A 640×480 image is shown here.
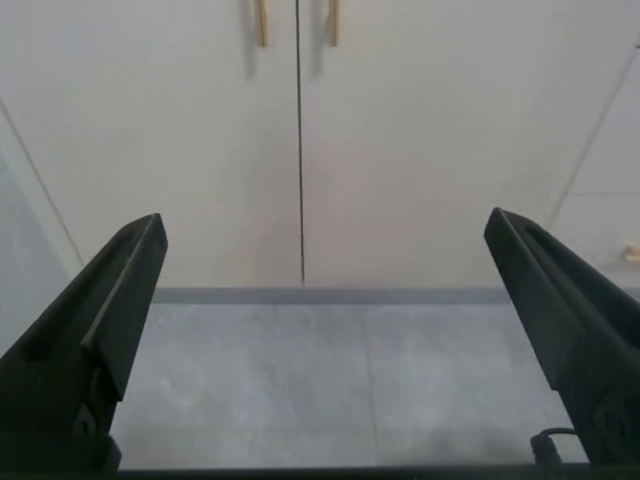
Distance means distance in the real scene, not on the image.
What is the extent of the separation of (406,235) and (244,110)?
34.2 centimetres

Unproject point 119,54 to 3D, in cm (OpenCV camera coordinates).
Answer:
(-24.3, -22.5, 50.6)

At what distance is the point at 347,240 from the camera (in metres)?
0.744

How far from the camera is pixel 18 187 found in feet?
2.073

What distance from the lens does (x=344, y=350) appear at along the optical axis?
0.866 m

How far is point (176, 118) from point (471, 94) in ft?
1.268

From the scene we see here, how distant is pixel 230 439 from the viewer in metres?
0.718

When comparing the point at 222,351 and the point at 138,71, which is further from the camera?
the point at 222,351

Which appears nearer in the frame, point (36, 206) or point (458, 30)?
point (458, 30)

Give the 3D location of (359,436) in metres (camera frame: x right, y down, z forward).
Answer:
(0.066, 0.333, 0.731)

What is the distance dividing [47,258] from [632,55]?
901 mm

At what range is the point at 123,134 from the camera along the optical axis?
0.582 meters

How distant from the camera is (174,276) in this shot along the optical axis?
0.796 m

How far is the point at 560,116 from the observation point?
0.592m

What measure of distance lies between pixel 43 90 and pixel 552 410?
94.5cm

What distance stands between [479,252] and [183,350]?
0.595 metres

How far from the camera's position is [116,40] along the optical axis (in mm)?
495

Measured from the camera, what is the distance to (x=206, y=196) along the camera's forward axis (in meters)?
0.663

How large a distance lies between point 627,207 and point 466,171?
0.287 meters

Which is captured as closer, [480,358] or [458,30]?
[458,30]

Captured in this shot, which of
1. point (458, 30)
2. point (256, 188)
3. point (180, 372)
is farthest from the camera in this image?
point (180, 372)

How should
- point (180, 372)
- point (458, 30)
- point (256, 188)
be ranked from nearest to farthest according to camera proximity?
point (458, 30) → point (256, 188) → point (180, 372)

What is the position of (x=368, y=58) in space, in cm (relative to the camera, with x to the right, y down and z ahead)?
(5.8, -22.0, 52.4)
